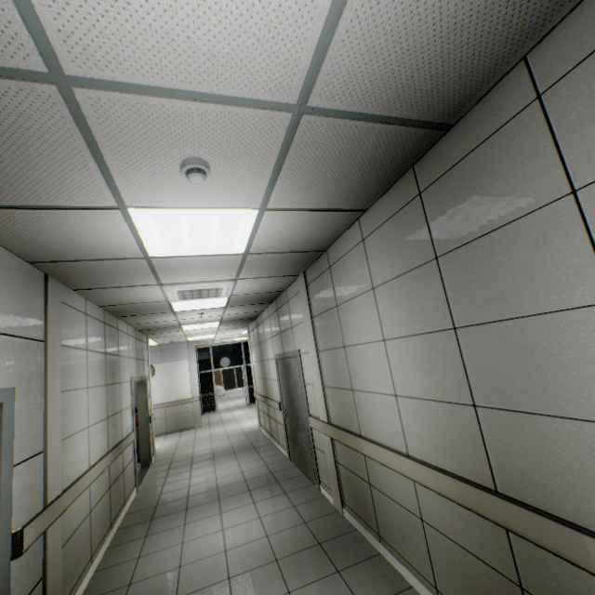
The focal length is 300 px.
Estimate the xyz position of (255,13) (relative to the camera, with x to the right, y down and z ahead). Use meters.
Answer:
(-0.15, -1.01, 1.05)

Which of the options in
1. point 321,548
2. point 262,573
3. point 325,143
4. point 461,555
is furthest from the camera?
point 321,548

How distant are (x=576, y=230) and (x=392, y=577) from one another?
3193 mm

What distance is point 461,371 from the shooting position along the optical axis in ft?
6.31

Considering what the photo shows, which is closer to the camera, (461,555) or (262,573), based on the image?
(461,555)

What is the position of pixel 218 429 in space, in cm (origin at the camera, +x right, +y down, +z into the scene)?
(-277, 465, 1051)

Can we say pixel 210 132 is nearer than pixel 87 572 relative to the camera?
Yes

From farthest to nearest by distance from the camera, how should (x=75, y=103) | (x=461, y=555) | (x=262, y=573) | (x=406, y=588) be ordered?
(x=262, y=573) → (x=406, y=588) → (x=461, y=555) → (x=75, y=103)

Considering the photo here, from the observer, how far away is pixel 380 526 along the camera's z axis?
3.04 m

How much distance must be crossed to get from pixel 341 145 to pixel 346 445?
3193 mm

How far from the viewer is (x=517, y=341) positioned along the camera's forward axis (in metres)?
1.57

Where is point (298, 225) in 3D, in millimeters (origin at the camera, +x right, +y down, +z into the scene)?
(13, -685, 2828)

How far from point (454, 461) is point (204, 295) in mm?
3824

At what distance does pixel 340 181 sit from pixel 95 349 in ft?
13.6

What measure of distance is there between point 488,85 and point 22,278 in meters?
3.71

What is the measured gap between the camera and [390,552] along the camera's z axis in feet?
9.47

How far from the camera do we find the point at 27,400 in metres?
2.54

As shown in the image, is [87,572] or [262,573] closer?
[262,573]

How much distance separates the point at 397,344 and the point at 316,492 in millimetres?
3376

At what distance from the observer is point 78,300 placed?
12.5 ft

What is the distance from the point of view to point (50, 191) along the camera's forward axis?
1812mm

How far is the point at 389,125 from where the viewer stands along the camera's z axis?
5.58 ft

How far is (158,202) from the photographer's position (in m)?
2.09
